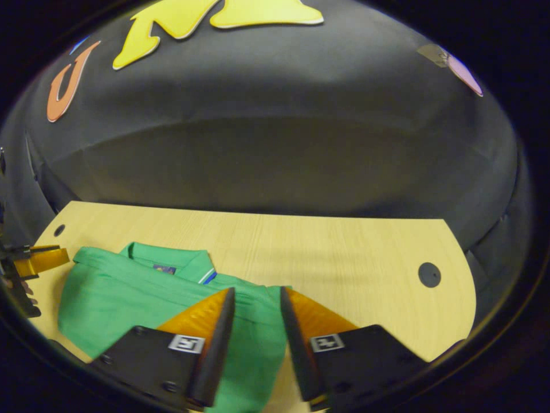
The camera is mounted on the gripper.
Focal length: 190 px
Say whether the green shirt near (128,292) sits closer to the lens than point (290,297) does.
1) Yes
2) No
2
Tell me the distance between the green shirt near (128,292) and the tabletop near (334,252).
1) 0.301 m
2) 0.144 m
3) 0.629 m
1
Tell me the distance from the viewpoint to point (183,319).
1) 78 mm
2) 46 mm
1
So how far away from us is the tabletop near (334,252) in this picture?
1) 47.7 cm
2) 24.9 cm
2
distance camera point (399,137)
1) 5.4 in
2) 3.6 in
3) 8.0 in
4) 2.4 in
3
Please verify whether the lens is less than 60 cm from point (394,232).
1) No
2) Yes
2
